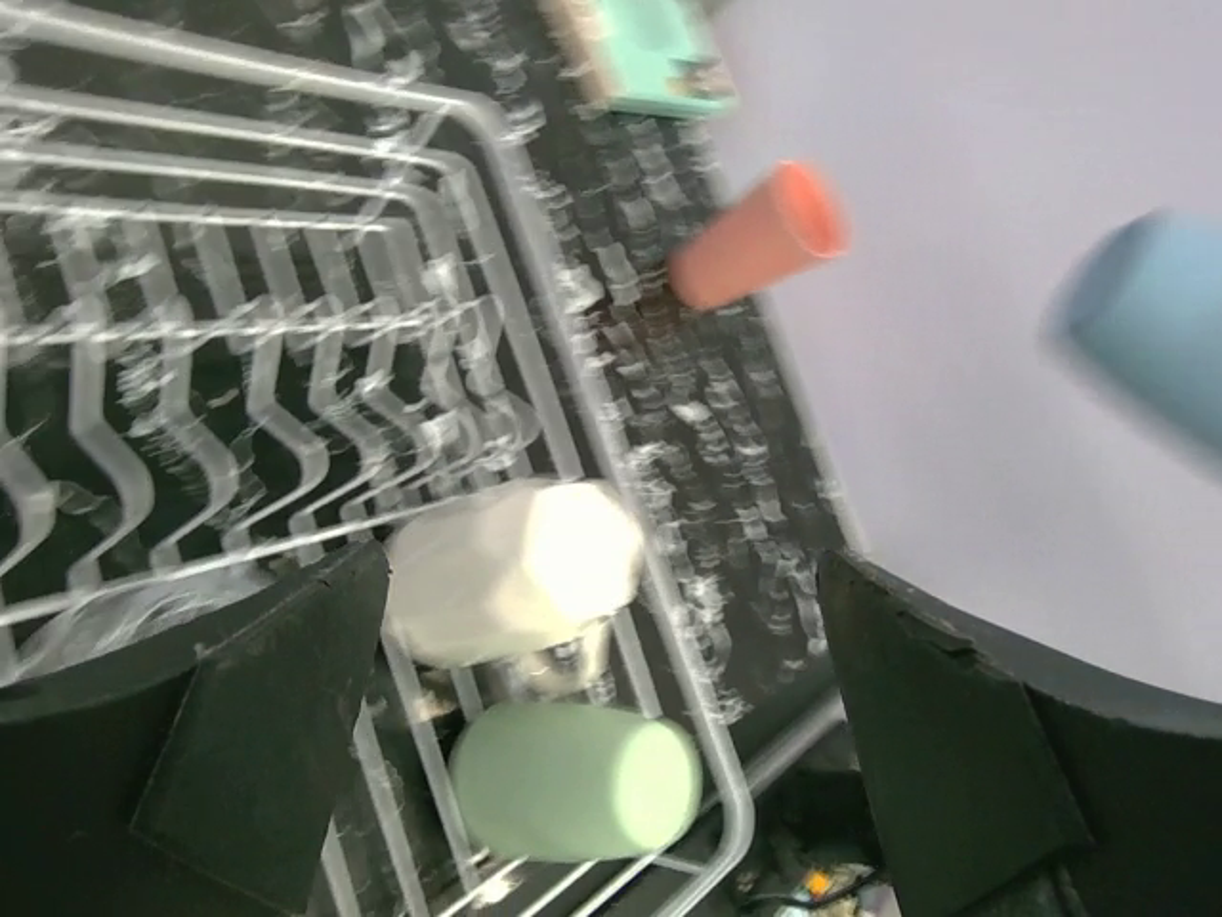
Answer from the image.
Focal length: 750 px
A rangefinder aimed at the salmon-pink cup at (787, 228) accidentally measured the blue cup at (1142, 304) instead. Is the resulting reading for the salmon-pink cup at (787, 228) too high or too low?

too low

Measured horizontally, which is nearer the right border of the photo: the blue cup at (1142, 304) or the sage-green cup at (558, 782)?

the blue cup

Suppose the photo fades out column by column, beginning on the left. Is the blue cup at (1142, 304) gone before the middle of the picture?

no

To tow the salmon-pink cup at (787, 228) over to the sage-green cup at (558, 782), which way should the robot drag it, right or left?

left

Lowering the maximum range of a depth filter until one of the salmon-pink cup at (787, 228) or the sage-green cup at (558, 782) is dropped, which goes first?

the salmon-pink cup

